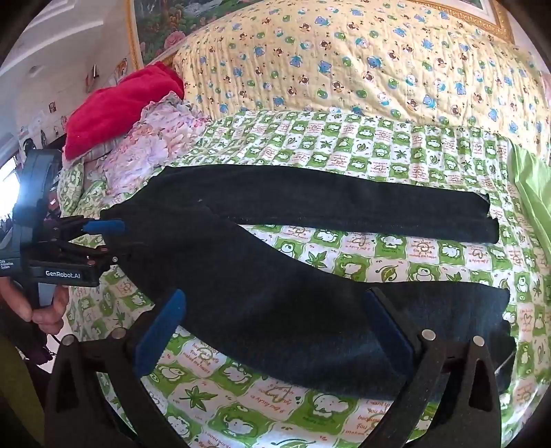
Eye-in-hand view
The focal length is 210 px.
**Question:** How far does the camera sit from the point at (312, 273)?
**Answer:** Its depth is about 21.9 centimeters.

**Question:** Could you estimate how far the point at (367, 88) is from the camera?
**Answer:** I'd say 39.5 centimeters.

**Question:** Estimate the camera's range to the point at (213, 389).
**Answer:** 13.4 centimeters, roughly.

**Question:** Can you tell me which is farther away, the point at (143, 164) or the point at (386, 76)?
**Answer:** I'd go with the point at (143, 164).

